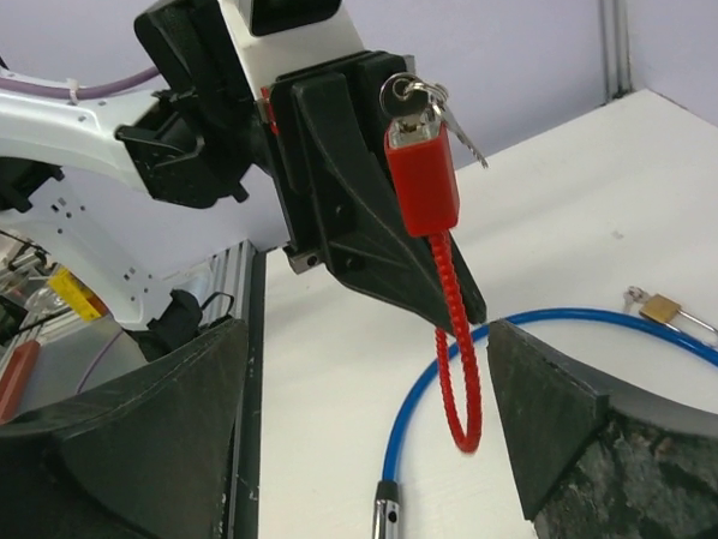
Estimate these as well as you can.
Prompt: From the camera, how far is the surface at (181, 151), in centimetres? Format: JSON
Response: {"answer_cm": 30.9}

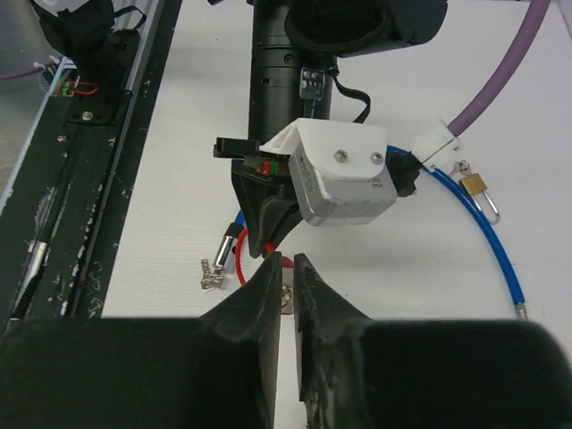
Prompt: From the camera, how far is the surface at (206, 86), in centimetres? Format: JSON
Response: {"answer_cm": 55.4}

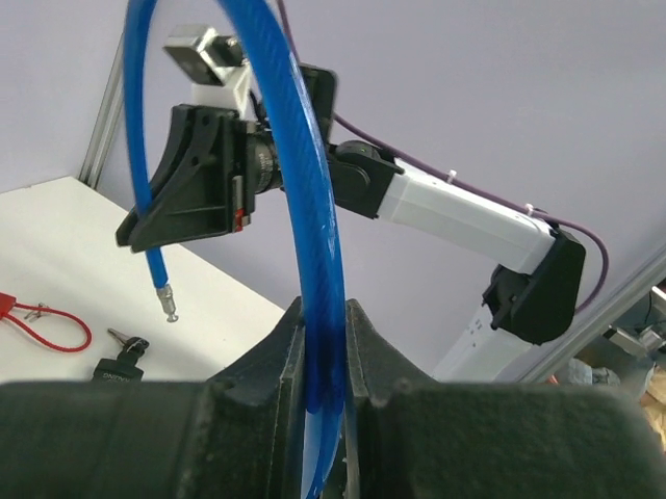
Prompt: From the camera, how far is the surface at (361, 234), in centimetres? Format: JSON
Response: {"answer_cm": 82.4}

